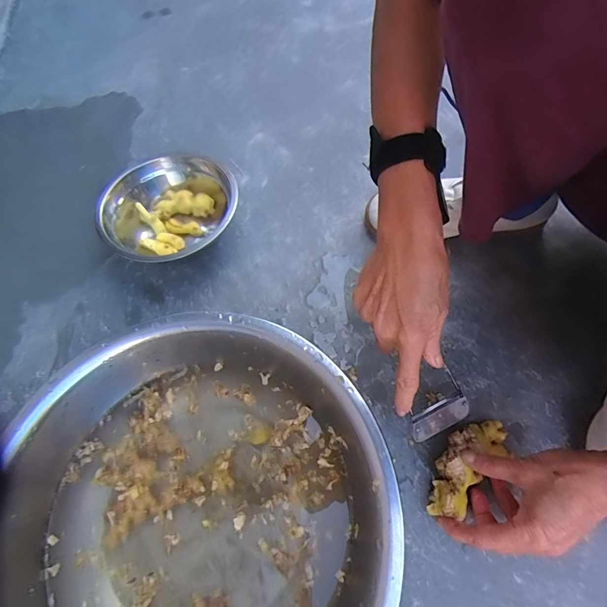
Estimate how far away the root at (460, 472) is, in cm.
35.5
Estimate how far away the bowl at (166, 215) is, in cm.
49.9
